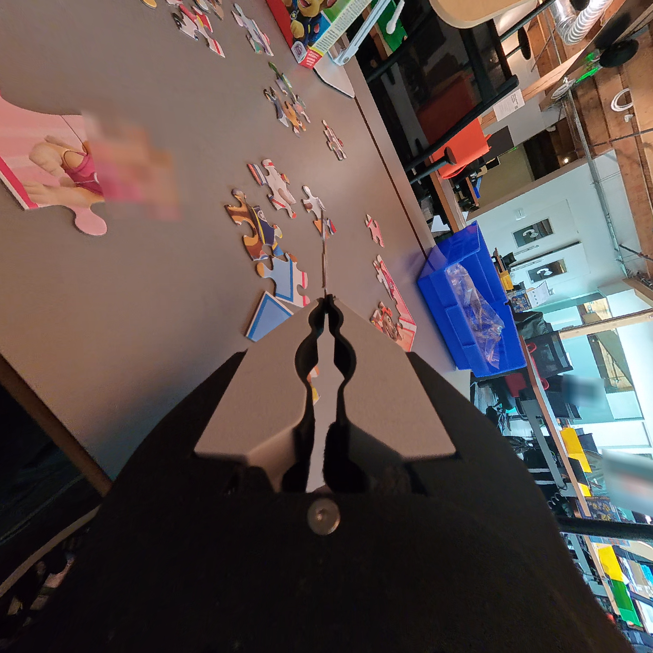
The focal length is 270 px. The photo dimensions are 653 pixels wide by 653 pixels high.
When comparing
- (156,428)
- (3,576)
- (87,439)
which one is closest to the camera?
(156,428)

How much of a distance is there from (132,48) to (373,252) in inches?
10.54

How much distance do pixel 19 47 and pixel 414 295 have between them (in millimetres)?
422

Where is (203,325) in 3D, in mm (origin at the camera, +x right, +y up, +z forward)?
(-63, 1, 140)

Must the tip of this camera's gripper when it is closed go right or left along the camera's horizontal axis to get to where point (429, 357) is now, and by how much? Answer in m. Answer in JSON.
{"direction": "right", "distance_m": 0.148}

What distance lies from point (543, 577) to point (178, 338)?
13.8 centimetres

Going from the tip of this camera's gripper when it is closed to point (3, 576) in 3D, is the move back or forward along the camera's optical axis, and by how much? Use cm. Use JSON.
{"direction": "forward", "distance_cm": 24.3}

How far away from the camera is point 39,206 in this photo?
10.2 cm

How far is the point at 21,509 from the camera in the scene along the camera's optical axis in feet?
1.131

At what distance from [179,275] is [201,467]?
106mm

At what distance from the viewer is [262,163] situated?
0.219 meters

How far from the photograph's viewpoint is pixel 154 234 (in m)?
0.133

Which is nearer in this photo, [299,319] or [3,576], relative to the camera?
[299,319]

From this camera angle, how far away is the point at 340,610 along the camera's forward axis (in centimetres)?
3.9

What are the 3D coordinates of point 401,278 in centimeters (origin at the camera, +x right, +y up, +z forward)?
(11.3, 7.2, 41.0)

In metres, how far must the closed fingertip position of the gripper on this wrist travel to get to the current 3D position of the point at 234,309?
0.054

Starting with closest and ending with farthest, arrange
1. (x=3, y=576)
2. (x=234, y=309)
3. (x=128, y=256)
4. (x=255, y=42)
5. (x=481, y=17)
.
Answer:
(x=128, y=256)
(x=234, y=309)
(x=255, y=42)
(x=481, y=17)
(x=3, y=576)

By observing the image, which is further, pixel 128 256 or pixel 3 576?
pixel 3 576

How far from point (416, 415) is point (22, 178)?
0.158 metres

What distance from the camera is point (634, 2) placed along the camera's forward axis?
285.2cm

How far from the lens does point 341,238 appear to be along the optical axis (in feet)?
0.961

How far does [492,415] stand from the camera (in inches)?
115.23

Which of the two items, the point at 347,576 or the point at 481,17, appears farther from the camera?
the point at 481,17

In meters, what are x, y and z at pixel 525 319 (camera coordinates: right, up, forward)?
(2.477, 0.091, 3.414)

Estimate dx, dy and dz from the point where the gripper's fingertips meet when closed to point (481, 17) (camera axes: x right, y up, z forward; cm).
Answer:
(19.0, 36.3, 18.3)

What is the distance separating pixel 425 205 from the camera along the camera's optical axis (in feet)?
13.888

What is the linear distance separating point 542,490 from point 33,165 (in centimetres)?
339.7
